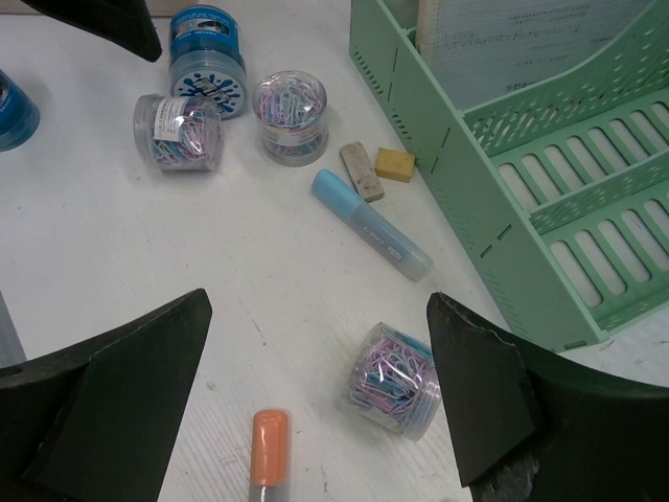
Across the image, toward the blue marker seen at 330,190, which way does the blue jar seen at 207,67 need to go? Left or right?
right

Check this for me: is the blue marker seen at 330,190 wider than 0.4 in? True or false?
True

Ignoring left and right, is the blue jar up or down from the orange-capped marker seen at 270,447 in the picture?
up

